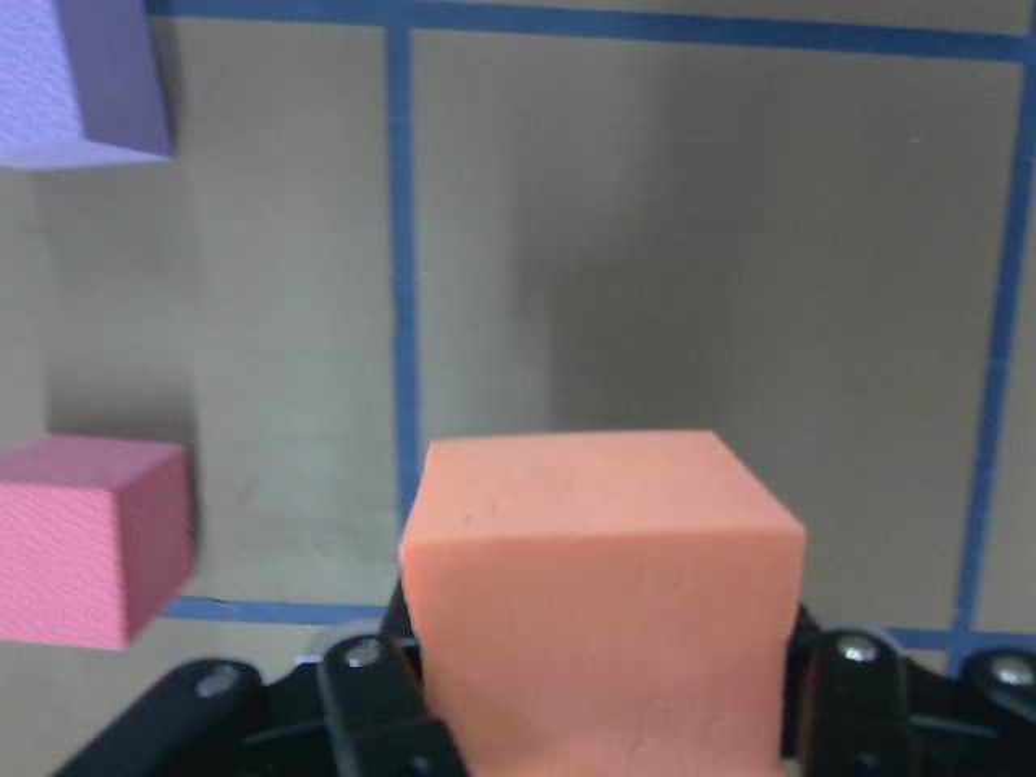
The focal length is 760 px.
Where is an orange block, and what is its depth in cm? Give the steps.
Location: (602, 581)
Opposite edges: (408, 604), (797, 604)
Span in pixels = 797 - 408 = 389 px
Real span: about 6.0 cm
Depth = focal length * real span / span in pixels = 760 * 6.0 / 389 = 11.7 cm
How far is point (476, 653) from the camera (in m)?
0.119
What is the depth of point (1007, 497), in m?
0.323
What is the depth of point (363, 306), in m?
0.311
